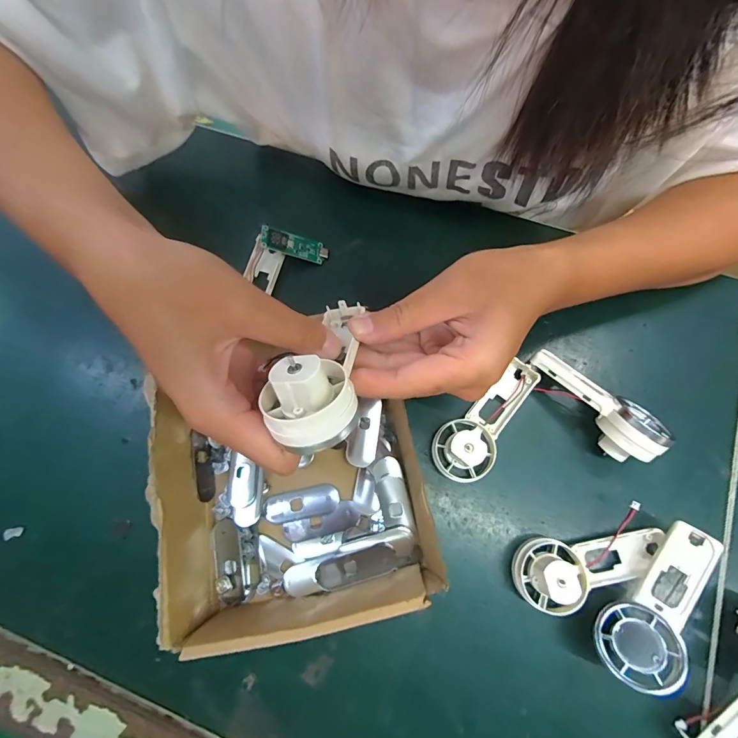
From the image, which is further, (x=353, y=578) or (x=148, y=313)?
(x=353, y=578)

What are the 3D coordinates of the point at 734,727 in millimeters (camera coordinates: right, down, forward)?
(185, 181, 196)

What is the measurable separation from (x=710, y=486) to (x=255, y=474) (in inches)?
11.77

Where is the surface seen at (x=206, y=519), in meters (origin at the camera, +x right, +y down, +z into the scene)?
(-0.104, 0.096, 0.247)

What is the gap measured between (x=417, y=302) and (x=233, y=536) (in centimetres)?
18.4

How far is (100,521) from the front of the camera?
0.254 metres

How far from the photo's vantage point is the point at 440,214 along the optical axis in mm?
326

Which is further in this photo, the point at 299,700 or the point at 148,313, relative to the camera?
the point at 299,700

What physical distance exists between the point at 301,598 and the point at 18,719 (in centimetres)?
17.6

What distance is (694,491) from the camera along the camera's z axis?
9.99 inches

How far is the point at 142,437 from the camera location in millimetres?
272

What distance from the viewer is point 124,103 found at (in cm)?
25.9

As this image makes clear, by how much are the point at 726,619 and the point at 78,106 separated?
51.3 centimetres

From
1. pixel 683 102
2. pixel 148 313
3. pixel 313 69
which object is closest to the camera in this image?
pixel 148 313

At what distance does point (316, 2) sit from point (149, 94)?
14.4 cm

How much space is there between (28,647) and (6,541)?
0.066 metres

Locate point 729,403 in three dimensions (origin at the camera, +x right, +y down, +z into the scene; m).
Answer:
(0.251, 0.024, 0.270)

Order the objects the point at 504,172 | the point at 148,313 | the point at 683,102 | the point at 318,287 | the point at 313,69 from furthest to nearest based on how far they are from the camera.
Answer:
1. the point at 318,287
2. the point at 504,172
3. the point at 313,69
4. the point at 683,102
5. the point at 148,313

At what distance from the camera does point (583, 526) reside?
252 mm

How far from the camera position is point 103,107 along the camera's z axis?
0.256 metres

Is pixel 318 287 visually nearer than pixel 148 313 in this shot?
No

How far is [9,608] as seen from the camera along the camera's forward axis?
0.241 m

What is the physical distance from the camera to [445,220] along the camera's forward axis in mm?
329
